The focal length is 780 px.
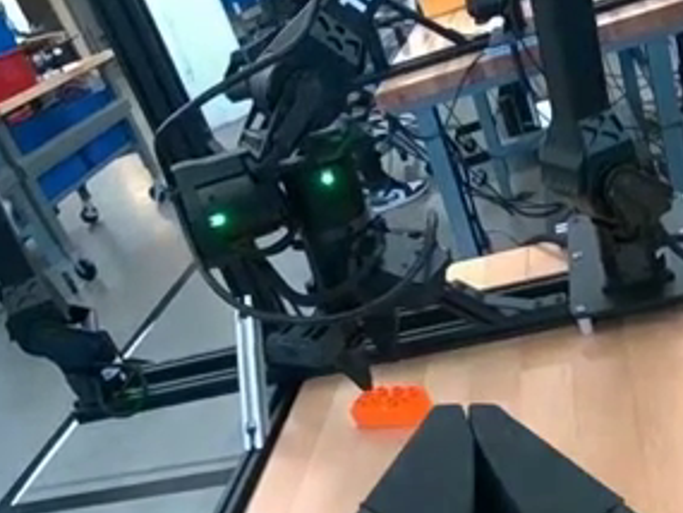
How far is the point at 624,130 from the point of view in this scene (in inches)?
25.28

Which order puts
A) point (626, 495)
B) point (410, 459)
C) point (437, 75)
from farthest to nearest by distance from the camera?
1. point (437, 75)
2. point (626, 495)
3. point (410, 459)

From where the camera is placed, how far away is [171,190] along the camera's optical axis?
1.834 ft

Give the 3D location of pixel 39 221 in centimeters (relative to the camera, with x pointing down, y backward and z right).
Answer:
(-16.7, -404.2, -150.6)

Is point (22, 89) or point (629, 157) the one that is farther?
point (22, 89)

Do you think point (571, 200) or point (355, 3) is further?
point (571, 200)

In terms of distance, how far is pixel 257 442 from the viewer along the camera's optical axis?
28.52 inches

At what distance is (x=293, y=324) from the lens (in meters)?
0.603

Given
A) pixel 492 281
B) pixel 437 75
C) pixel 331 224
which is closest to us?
pixel 331 224

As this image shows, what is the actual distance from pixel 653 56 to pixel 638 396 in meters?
1.534

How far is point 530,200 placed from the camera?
261.2 centimetres

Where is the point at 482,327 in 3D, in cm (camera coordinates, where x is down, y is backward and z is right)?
(6.8, -73.8, 13.7)

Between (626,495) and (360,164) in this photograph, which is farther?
(360,164)

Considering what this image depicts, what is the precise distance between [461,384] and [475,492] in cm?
63.5

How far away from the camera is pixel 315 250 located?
23.28 inches

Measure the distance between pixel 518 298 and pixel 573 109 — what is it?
0.207 m

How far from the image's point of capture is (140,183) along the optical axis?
5.330 metres

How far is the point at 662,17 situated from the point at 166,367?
4.682 ft

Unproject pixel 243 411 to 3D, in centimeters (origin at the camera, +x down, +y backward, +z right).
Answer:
(15.2, -76.4, -9.5)

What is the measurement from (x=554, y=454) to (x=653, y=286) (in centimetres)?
64.2

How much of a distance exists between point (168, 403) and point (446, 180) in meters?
1.292

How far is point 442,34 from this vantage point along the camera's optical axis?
82.30 inches

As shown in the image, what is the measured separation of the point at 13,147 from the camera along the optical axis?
12.964 feet
